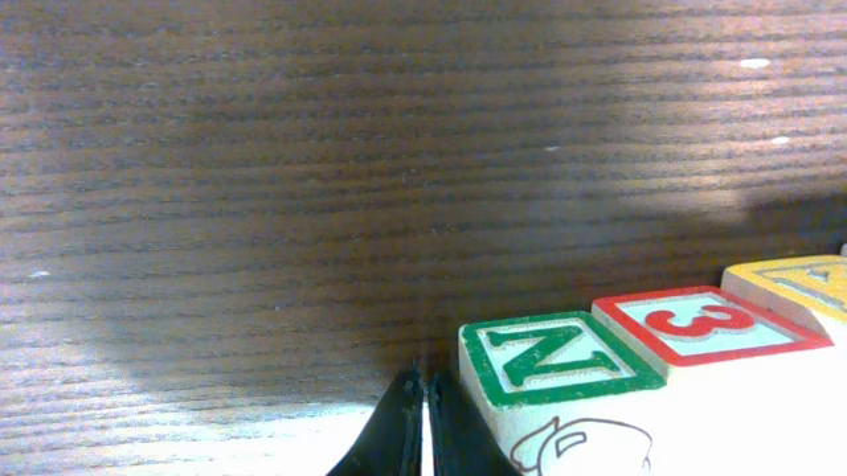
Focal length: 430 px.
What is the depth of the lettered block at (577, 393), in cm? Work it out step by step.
Actual span ≈ 3.1 cm
Endpoints: (470, 395), (656, 392)
Span in the image = sqrt((656 - 470)^2 + (395 - 392)^2) = 186 px
Distance from the camera = focal length * actual span / span in the image = 430 * 3.1 / 186 = 7.2 cm
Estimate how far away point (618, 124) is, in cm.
8.6
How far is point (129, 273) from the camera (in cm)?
8.2
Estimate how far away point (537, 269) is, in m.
0.09
